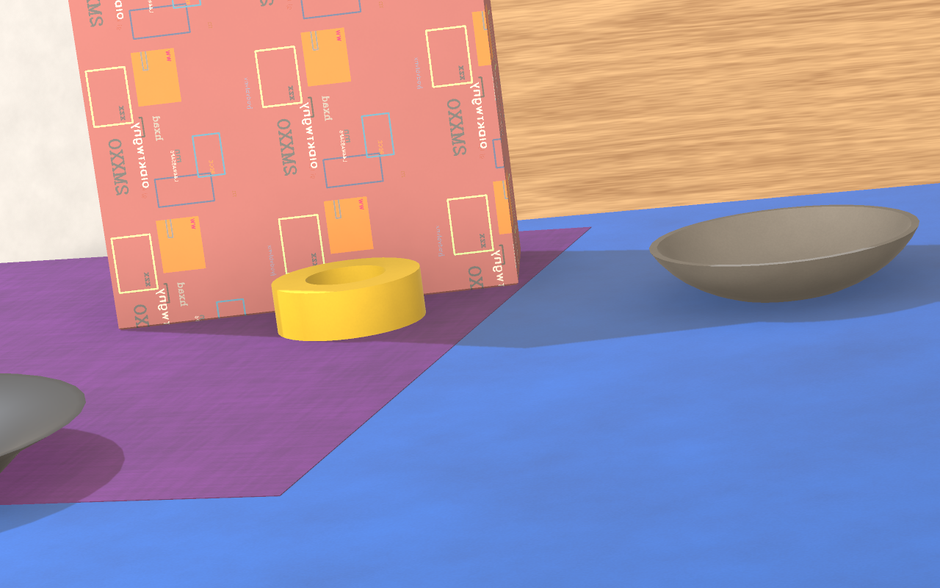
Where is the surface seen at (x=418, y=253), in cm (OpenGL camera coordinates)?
(-2.1, 1.6, -116.1)

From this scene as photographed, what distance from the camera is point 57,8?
195.98 inches

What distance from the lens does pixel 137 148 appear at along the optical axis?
45.47 inches

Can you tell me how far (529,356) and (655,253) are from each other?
0.08 metres

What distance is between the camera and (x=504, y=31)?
107.84 inches

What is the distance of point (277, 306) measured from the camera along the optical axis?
1121 millimetres

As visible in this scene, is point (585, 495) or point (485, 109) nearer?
point (585, 495)

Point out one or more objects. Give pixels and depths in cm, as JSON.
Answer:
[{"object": "bowl", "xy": [786, 245], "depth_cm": 113.4}]

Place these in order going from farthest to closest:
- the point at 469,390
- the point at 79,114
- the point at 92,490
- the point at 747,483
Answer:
the point at 79,114
the point at 469,390
the point at 92,490
the point at 747,483

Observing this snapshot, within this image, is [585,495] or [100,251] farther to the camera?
[100,251]

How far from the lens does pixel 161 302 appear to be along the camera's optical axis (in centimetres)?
116.8

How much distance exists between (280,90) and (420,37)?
0.06 m

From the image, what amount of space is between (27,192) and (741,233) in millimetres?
3928

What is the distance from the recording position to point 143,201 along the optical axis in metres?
1.16

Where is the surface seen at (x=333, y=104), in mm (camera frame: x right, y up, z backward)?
(-54, 76, -1148)

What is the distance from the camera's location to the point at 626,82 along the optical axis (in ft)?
8.96

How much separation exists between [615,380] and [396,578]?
206 mm

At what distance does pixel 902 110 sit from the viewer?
269.1 cm
